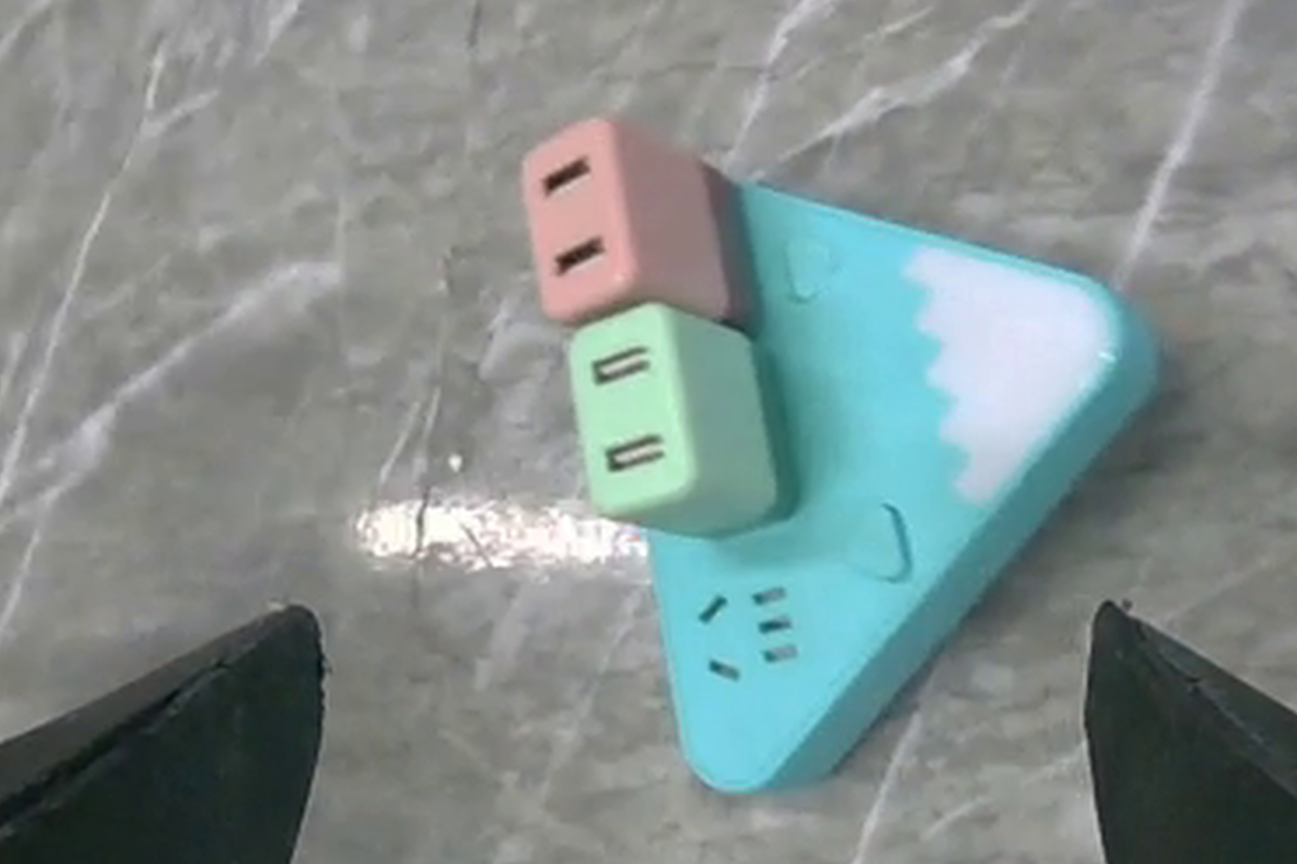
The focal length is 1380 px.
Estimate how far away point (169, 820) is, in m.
0.11
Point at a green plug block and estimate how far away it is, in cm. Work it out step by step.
Pixel: (665, 383)
Edge pixels: (651, 307), (694, 533)
Apparent size = sqrt((694 - 651)^2 + (533 - 307)^2) = 230 px
True size ≈ 4.6 cm
Distance = focal length * true size / apparent size = 1380 * 4.6 / 230 = 27.6 cm
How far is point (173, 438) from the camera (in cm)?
39.5
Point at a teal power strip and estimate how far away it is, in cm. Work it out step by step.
Pixel: (945, 379)
Edge pixels: (807, 781), (959, 242)
Apparent size = sqrt((959 - 807)^2 + (781 - 242)^2) = 560 px
True size ≈ 12.1 cm
Distance = focal length * true size / apparent size = 1380 * 12.1 / 560 = 29.8 cm
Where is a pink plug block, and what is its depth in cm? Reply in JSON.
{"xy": [627, 215], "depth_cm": 27.5}
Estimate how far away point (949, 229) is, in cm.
33.8
